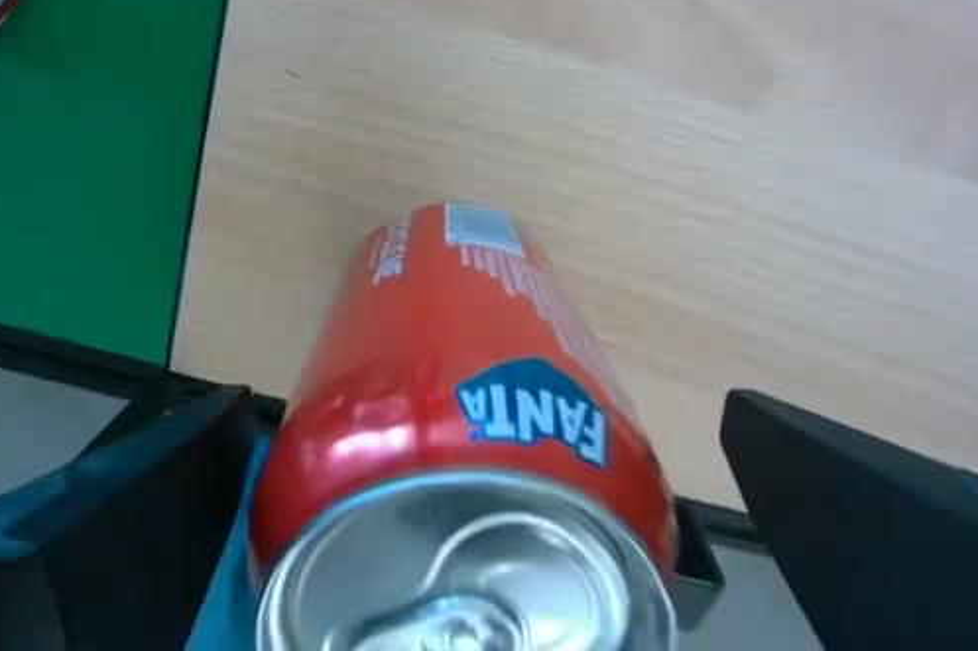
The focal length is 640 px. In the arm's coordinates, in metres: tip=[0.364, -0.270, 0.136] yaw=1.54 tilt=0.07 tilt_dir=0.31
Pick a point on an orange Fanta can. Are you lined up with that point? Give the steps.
Orange Fanta can: pixel (457, 465)
Spot straight below the gripper: (491, 414)
Gap right in the picture ≈ -0.007 m
Gap up in the picture ≈ 0.010 m (measured in the arm's xy plane; from this camera angle, the point appears below the landing spot)
Picture right, in the arm's axes = (cos(yaw), sin(yaw)) = (cos(1.54), sin(1.54)) = (0.031, 1.000)
Picture up, in the arm's axes = (-sin(yaw), cos(yaw)) = (-1.000, 0.031)
Move = gap right * picture right + gap up * picture up = -0.007 * (0.031, 1.000) + 0.010 * (-1.000, 0.031) = (-0.010, -0.007) m
Target = tip + move = (0.364, -0.270) + (-0.010, -0.007) = (0.354, -0.277) m
Distance to move = sqrt((-0.010)^2 + (-0.007)^2) = 0.012 m
Lined up (within 0.02 m)? 0.012 < 0.02, so yes
